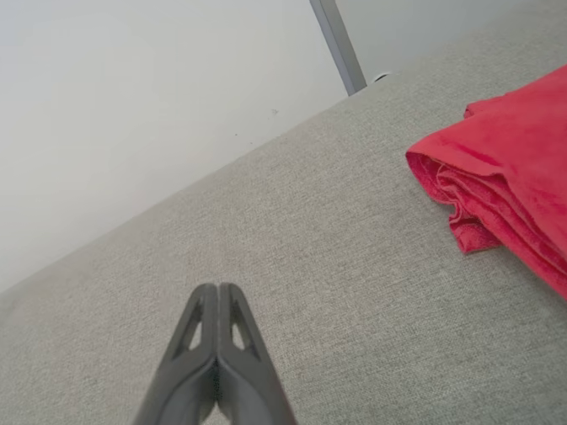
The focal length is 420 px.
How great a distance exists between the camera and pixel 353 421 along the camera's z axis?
17.2 cm

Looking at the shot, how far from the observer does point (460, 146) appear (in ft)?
0.751

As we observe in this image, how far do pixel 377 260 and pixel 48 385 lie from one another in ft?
0.799

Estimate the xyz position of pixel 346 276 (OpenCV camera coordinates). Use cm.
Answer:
(3.4, 3.5, 23.1)

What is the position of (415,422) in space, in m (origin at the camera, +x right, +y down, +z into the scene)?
(0.051, 0.081, 0.163)

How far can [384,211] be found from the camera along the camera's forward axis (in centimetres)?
25.7

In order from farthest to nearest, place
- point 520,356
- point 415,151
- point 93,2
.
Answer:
1. point 93,2
2. point 415,151
3. point 520,356

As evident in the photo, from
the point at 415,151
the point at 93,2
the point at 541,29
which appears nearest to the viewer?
the point at 415,151

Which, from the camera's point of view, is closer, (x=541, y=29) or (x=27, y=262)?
(x=541, y=29)

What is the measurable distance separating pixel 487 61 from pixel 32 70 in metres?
0.538

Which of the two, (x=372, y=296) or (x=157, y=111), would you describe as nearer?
(x=372, y=296)

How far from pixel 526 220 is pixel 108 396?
237 mm

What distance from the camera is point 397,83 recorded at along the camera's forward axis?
0.394m

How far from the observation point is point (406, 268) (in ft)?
0.722

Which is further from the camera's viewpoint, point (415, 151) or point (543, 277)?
point (415, 151)

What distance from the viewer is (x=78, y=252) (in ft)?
1.478

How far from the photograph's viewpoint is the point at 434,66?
38.6 cm

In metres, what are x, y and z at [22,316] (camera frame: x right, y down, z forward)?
(-0.266, 0.105, 0.383)

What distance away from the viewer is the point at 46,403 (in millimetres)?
255

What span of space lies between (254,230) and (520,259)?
6.35 inches

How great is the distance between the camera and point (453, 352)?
0.178 m

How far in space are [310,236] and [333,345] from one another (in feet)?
0.270

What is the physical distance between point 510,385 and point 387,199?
128mm
